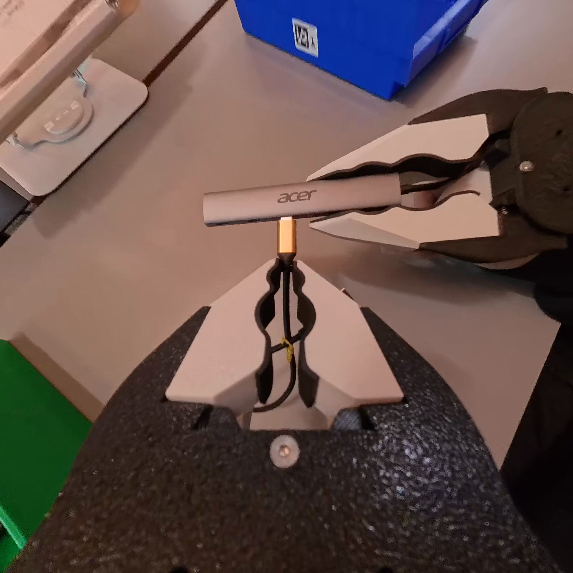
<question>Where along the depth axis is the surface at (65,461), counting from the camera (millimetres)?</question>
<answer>About 184 mm from the camera.</answer>
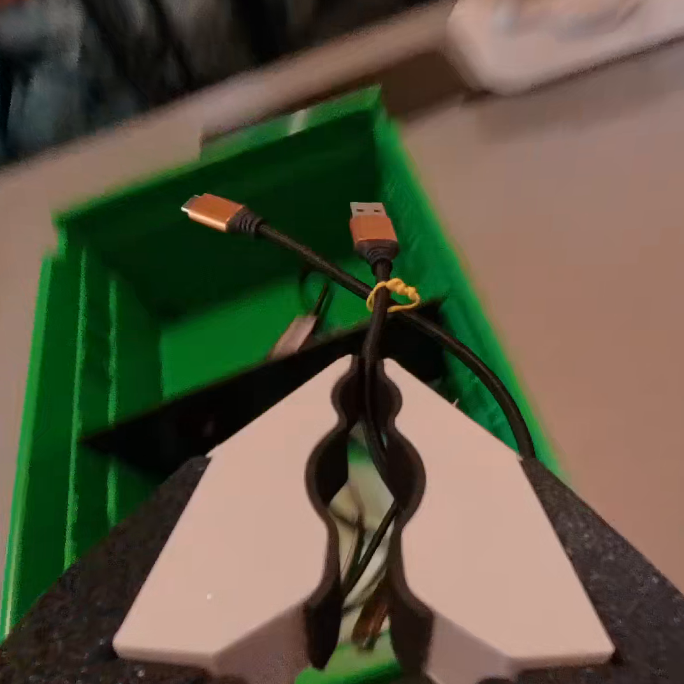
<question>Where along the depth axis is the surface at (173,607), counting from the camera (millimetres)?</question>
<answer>About 66 mm from the camera.</answer>
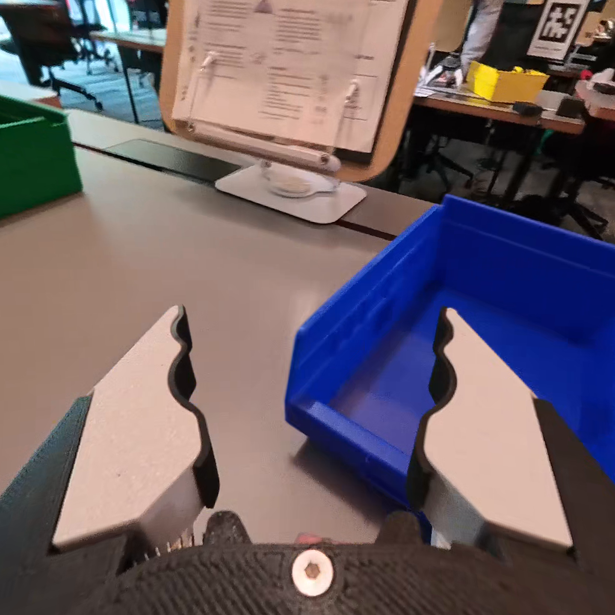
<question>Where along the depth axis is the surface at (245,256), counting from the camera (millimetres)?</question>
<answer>About 448 mm from the camera.</answer>
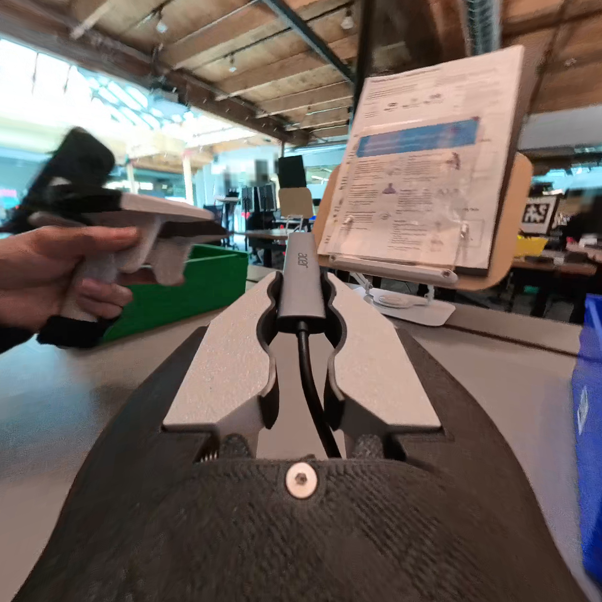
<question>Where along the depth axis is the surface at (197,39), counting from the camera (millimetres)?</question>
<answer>About 3918 mm from the camera.</answer>
